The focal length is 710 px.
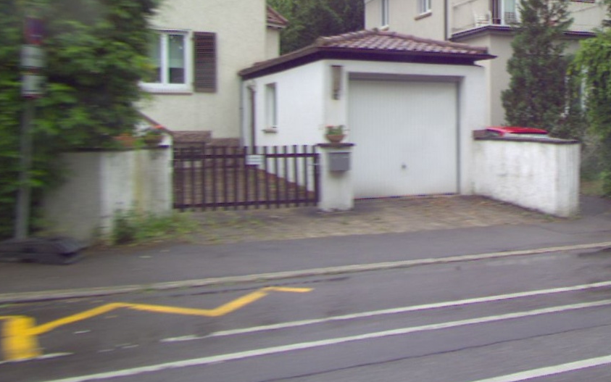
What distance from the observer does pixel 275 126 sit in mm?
16269

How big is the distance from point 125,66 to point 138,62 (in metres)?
0.20

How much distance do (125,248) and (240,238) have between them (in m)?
1.38

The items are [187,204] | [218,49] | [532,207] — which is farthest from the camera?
[218,49]

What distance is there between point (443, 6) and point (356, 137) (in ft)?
31.5

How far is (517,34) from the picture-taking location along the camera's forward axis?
17632 millimetres

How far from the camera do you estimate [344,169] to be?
12.4 m

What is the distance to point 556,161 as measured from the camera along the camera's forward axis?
1166 centimetres

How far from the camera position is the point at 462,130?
566 inches

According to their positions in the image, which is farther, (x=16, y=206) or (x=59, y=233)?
(x=59, y=233)

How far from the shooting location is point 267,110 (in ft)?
57.7

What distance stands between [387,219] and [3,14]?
5752mm

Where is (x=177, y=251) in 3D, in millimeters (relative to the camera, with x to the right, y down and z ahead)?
(-1423, 662, 8777)

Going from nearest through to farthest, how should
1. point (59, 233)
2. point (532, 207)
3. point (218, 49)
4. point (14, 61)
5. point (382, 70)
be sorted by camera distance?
point (14, 61)
point (59, 233)
point (532, 207)
point (382, 70)
point (218, 49)

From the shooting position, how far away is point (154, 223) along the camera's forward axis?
11.0 metres

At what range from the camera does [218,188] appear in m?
14.7

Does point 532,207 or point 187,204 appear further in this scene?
point 532,207

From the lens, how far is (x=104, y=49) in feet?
28.4

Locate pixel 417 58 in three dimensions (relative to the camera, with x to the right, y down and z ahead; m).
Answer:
(2.22, -2.52, 13.86)

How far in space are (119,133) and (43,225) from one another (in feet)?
6.52

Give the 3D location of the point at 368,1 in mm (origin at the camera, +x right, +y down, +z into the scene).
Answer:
(2547, -7399, 28560)

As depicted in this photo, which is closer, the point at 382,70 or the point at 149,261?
the point at 149,261

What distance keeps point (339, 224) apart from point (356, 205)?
2094 millimetres
